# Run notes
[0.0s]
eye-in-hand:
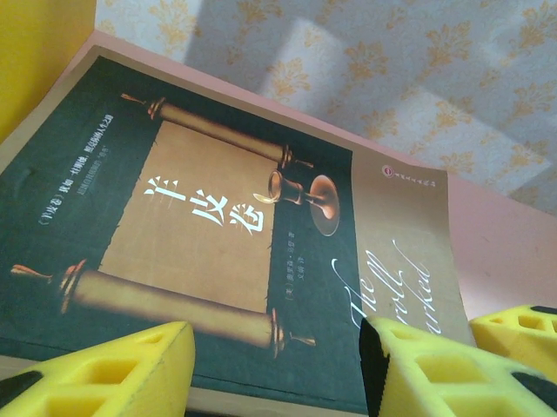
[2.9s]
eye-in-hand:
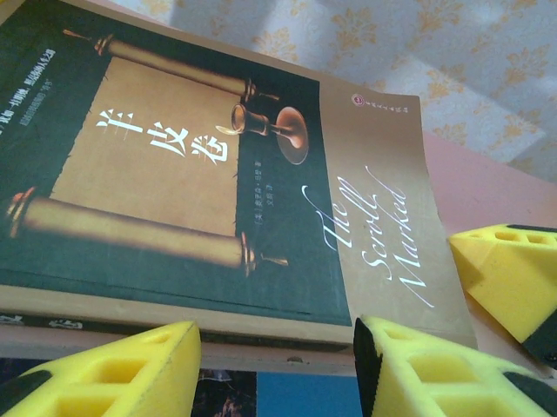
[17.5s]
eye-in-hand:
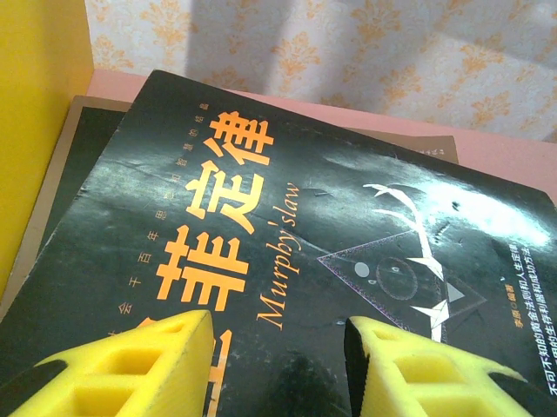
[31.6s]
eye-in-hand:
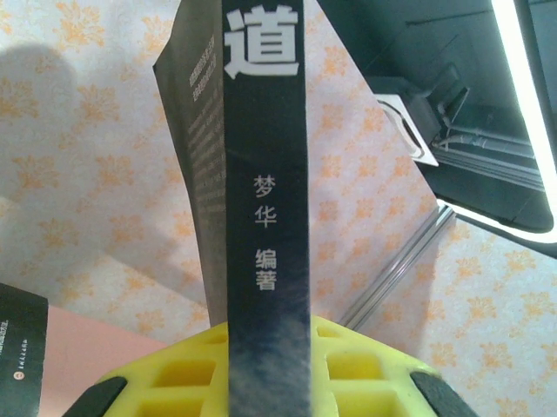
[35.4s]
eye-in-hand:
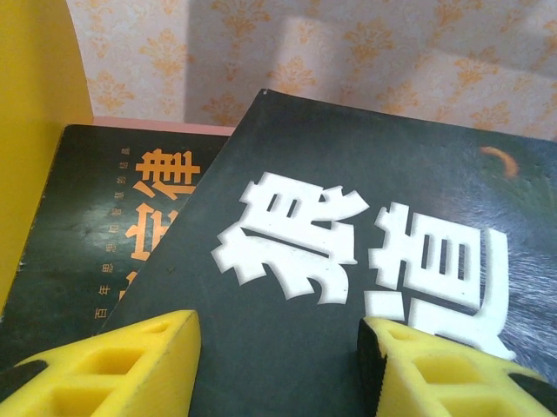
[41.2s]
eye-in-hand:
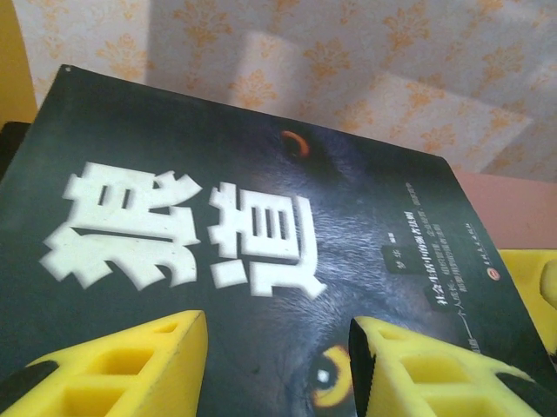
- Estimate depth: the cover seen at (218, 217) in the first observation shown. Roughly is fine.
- 155 millimetres.
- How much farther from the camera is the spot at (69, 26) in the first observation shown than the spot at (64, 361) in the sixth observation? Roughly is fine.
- 95 millimetres.
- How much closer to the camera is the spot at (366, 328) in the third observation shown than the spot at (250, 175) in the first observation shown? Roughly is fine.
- 97 millimetres.
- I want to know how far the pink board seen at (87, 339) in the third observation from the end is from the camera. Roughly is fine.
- 347 millimetres.
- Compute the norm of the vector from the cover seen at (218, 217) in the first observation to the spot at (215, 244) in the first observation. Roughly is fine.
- 14 millimetres.
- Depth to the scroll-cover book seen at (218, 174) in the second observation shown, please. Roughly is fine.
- 133 millimetres.
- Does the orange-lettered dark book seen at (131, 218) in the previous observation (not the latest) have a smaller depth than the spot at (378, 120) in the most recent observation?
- Yes.
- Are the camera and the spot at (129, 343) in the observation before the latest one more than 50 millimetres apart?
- Yes.
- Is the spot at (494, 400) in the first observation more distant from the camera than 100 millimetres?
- No.
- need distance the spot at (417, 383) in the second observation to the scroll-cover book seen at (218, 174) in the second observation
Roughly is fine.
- 98 millimetres.
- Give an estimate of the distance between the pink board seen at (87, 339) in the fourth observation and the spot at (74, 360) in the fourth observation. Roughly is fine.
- 36 millimetres.
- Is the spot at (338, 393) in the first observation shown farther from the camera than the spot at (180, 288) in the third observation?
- Yes.
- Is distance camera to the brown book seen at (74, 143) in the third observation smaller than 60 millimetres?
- No.
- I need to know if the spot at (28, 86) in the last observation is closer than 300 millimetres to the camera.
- Yes.
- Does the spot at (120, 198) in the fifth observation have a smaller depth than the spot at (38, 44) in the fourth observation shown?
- Yes.
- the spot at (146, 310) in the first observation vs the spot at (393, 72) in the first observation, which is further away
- The spot at (393, 72) in the first observation.
